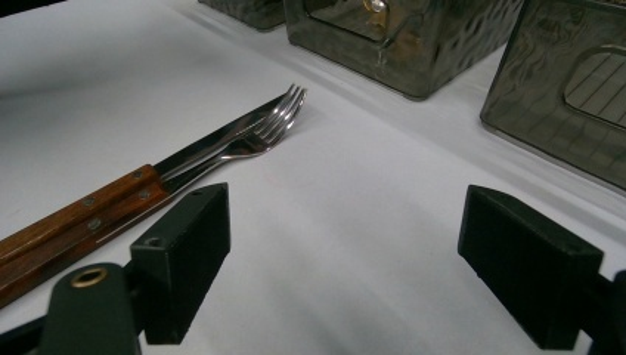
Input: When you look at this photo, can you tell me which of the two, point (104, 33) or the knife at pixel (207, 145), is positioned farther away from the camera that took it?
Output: Point (104, 33)
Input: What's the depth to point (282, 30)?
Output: Around 12.5 inches
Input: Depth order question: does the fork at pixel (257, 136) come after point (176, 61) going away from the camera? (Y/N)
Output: N
